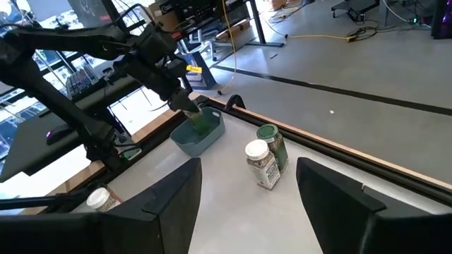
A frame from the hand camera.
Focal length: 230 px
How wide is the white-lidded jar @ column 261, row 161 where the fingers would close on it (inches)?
2.1 in
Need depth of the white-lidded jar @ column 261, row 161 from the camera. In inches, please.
17.2 in
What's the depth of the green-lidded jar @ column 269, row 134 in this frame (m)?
0.466 m
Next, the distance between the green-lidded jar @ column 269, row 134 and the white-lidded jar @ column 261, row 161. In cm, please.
6.1 cm
